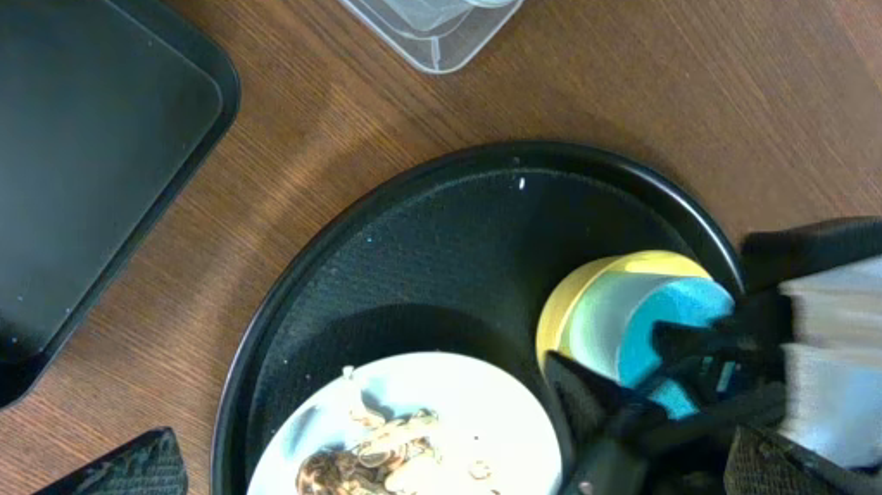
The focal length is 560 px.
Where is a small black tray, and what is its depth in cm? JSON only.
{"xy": [430, 273], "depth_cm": 32.3}
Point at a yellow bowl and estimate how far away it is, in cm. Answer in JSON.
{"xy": [653, 263], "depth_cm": 31.1}
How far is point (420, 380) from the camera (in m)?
0.325
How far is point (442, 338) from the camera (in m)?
0.332
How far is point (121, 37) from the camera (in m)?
0.260
